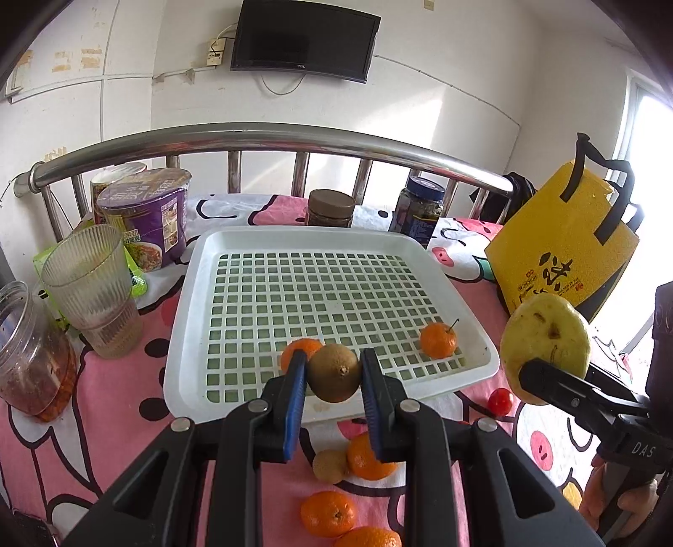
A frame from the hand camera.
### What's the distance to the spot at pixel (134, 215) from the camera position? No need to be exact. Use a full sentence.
The camera depth at the spot at pixel (134, 215) is 211 millimeters.

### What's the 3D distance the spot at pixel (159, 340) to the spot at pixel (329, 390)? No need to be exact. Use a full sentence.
distance from the spot at pixel (159, 340) to the spot at pixel (329, 390) is roughly 199 millimeters

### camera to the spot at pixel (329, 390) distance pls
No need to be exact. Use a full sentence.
From the viewpoint of this photo, the spot at pixel (329, 390) is 106 millimeters away.

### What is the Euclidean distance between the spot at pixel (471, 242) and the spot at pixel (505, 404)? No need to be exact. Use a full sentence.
The 3D distance between the spot at pixel (471, 242) and the spot at pixel (505, 404) comes to 395 millimeters.

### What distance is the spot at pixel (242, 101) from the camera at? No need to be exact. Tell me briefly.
The depth of the spot at pixel (242, 101) is 1086 millimeters.

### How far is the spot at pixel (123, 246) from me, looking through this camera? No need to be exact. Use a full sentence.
From the viewpoint of this photo, the spot at pixel (123, 246) is 160 millimeters away.

